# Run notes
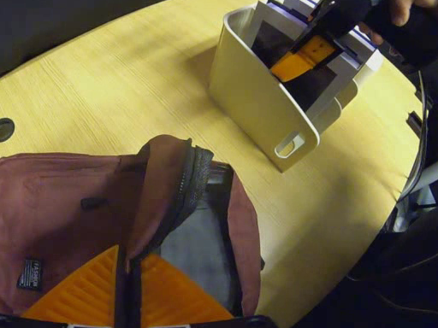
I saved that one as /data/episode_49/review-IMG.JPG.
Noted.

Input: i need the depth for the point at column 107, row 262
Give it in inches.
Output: 4.5 inches
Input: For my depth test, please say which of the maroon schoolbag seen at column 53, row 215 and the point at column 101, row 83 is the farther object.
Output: the point at column 101, row 83
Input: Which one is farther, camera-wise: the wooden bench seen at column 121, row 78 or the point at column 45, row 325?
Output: the wooden bench seen at column 121, row 78
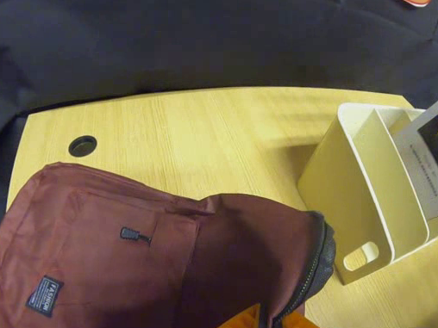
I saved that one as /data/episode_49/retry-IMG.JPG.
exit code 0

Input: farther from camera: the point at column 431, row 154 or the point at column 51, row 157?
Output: the point at column 51, row 157
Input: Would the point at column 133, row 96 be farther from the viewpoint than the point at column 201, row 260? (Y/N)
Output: Y
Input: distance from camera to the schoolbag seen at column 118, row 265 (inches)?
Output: 11.6 inches
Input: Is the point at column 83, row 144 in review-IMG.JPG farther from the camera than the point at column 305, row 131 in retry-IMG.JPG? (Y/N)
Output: N
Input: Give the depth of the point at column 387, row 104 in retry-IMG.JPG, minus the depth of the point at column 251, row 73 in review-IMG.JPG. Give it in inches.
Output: 15.1 inches
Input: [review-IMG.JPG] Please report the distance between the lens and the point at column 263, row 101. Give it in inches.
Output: 16.7 inches
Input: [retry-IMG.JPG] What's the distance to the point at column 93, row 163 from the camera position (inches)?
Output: 18.7 inches
